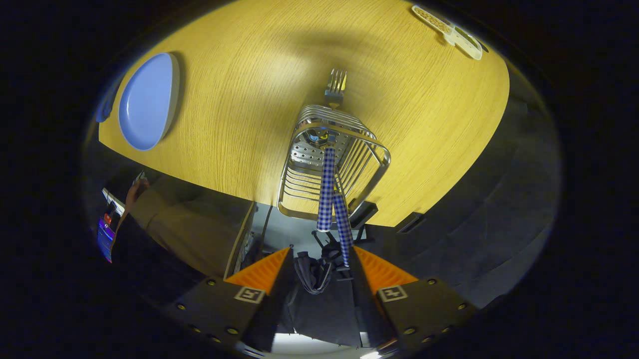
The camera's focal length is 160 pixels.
<question>hey which is further back, the point at x=268, y=264 or the wooden table at x=239, y=99
Answer in JSON.</question>
<answer>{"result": "wooden table at x=239, y=99"}</answer>
<question>Estimate the camera's range to the point at x=193, y=114. In cm, please. Answer in JSON.</question>
<answer>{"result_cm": 17.0}</answer>
